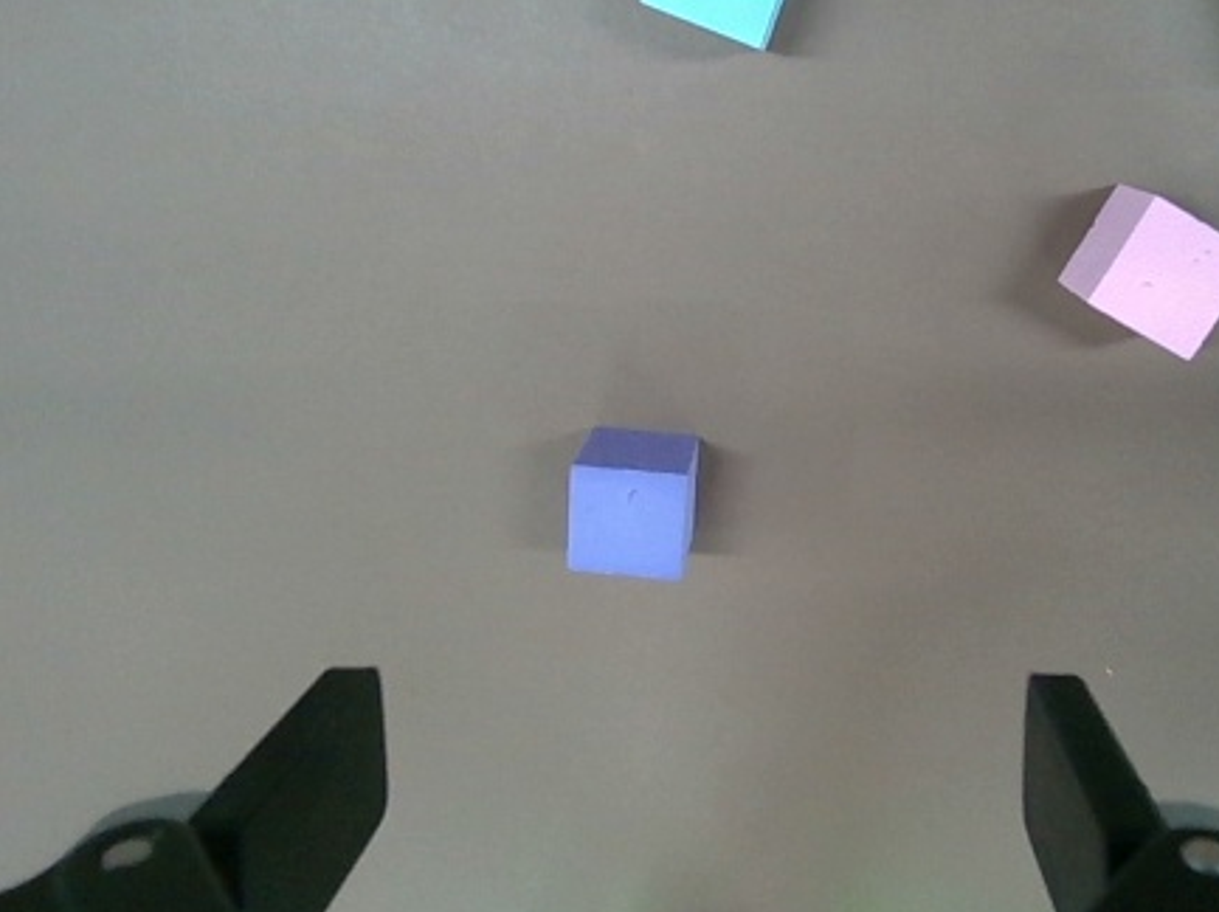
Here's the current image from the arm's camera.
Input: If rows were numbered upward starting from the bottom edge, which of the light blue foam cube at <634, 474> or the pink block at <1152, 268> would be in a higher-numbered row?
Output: the pink block
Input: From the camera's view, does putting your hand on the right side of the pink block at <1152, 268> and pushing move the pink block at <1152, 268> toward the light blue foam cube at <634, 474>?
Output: yes
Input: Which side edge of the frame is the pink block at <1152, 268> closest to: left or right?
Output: right
